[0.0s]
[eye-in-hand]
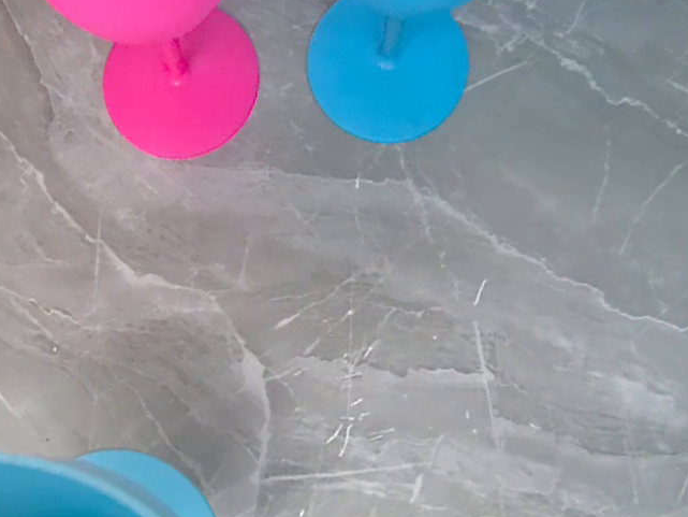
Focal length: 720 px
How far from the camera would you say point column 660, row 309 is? 331 millimetres
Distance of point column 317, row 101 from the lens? 341 millimetres
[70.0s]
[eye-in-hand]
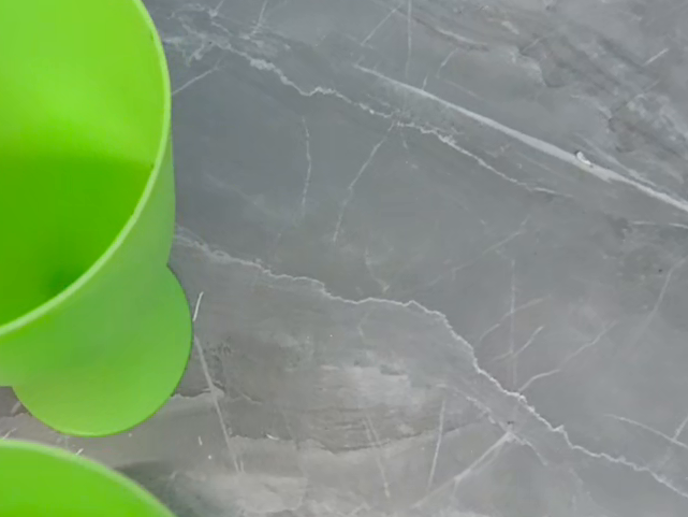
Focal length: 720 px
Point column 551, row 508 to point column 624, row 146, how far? 155 millimetres
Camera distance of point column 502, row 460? 290 millimetres
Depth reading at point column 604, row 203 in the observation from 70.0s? 333 millimetres
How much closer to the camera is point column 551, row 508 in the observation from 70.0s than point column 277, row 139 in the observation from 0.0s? 50 millimetres
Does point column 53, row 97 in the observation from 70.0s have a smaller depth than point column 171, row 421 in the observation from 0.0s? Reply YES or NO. YES
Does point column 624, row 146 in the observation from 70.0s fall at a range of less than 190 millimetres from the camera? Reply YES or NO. NO
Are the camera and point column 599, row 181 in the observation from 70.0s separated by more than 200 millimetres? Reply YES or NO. YES
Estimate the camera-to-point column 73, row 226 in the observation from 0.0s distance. 323 millimetres
